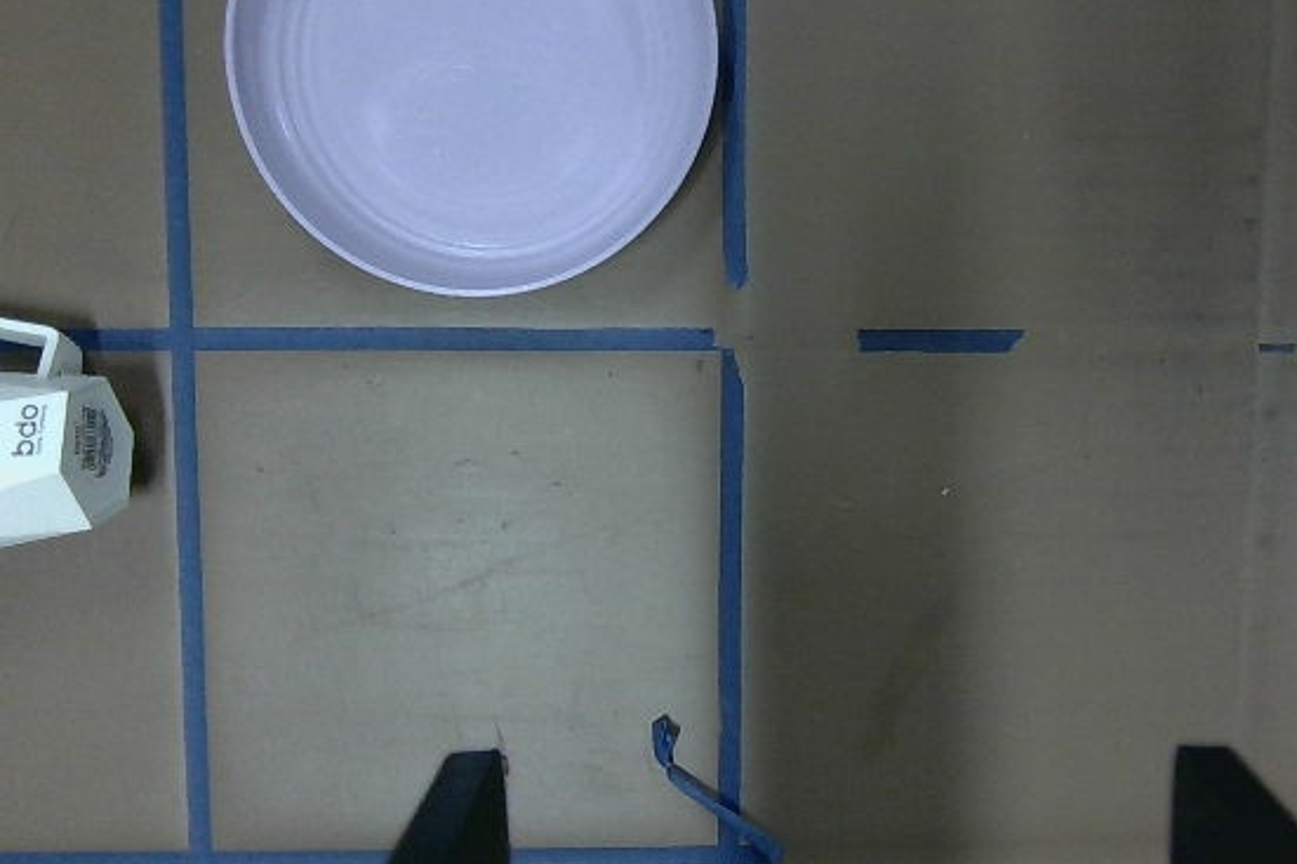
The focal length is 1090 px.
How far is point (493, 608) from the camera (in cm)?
49.3
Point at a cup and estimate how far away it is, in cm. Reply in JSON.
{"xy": [64, 429], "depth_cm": 42.3}
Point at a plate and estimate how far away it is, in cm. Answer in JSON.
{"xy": [474, 17], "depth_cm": 46.5}
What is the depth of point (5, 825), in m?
0.494
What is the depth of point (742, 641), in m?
0.499
